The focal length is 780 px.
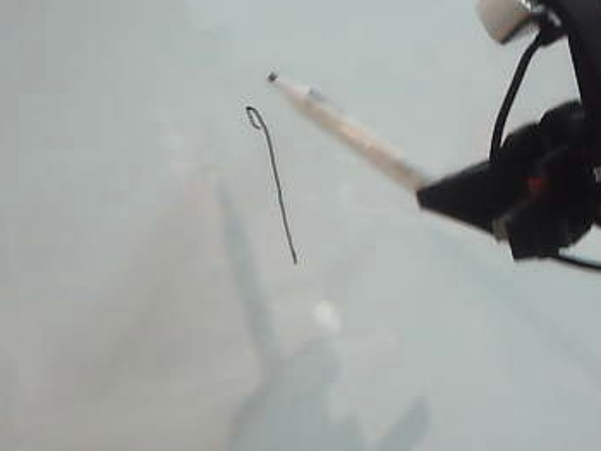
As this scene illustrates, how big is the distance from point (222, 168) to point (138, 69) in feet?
0.28

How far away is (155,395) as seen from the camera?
531 mm

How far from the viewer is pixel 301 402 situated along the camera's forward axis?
57.2 centimetres

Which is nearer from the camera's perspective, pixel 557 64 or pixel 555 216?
pixel 555 216

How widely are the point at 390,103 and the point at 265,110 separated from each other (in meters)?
0.10

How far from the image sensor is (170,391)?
535mm

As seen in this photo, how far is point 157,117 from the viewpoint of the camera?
508 millimetres

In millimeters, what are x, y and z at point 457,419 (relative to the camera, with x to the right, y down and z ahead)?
(125, 155, 626)

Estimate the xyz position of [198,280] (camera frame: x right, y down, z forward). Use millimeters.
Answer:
(-70, 38, 532)

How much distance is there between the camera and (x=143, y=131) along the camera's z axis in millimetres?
506

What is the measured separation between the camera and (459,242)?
23.83 inches

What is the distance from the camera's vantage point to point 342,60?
0.55 m

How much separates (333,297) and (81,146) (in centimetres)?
20.9

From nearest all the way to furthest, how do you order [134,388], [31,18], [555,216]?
[555,216] < [31,18] < [134,388]

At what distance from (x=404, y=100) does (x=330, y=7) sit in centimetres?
8.7

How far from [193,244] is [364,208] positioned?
0.13 metres

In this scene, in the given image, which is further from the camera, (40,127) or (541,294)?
(541,294)

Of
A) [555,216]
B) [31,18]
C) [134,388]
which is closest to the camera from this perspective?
[555,216]

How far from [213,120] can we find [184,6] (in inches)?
3.01

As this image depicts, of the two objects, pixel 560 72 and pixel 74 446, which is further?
pixel 560 72

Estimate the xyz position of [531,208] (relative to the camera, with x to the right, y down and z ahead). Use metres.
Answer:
(0.095, -0.007, 0.324)

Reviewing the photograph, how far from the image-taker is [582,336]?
664 mm

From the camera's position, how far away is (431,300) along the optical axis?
60.3cm
